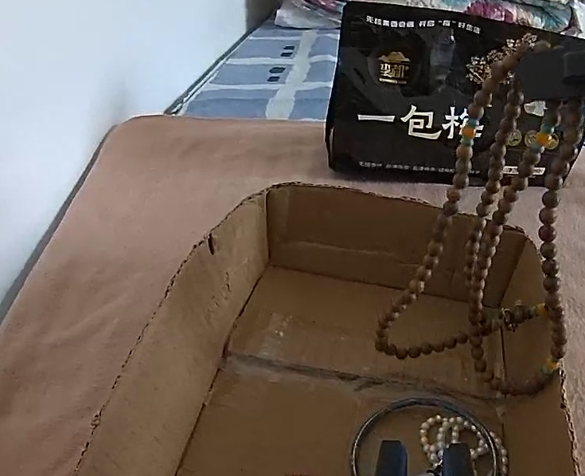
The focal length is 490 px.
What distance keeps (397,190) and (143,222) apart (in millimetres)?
210

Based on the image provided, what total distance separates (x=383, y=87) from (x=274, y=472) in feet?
0.984

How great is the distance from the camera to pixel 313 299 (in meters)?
0.292

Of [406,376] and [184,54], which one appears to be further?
[184,54]

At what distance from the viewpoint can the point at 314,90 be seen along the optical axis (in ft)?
2.168

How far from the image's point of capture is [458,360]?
0.250 meters

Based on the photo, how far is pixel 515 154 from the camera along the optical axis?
401 millimetres

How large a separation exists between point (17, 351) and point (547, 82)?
0.314m

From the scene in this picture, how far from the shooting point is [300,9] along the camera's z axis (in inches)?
39.10

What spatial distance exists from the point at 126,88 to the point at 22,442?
407 millimetres

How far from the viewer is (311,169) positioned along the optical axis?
0.434m

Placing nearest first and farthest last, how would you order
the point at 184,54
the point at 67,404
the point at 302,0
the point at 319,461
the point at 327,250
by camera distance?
1. the point at 319,461
2. the point at 67,404
3. the point at 327,250
4. the point at 184,54
5. the point at 302,0

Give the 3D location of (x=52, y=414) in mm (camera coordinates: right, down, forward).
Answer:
(-138, 86, 237)

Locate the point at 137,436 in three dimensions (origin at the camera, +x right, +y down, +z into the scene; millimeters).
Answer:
(-67, 76, 184)

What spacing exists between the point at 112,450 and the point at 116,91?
42.8 cm

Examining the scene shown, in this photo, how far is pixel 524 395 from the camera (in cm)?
20.3

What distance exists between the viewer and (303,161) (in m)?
0.446

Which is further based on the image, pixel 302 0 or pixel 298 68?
pixel 302 0

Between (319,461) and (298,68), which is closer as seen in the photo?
(319,461)

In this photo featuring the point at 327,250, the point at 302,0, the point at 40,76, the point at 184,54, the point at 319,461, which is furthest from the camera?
the point at 302,0

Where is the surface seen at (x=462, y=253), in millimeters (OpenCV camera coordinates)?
(99, 8, 276)

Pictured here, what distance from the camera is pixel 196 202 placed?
0.398 m

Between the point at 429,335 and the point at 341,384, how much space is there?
62mm
